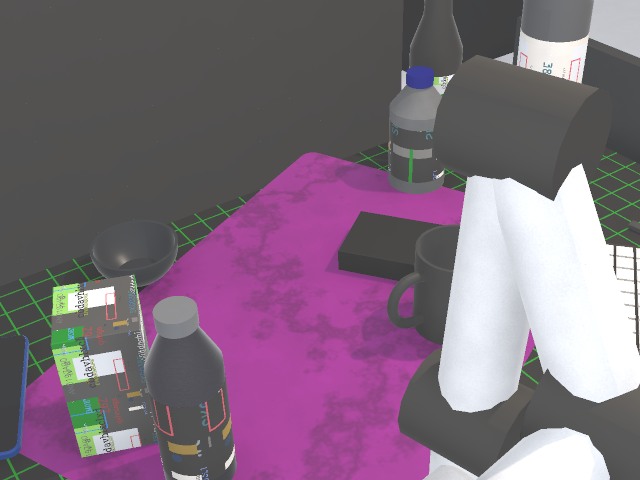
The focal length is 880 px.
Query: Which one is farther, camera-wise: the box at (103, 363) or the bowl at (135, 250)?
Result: The bowl
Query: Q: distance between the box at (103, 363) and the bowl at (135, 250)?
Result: 27.6 centimetres
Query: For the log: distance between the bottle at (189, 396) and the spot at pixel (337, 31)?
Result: 80.5 centimetres
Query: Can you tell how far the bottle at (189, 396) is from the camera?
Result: 60.5 centimetres
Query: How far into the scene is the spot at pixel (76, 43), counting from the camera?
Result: 106.8 centimetres
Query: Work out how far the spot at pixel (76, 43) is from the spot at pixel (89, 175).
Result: 18.1 centimetres
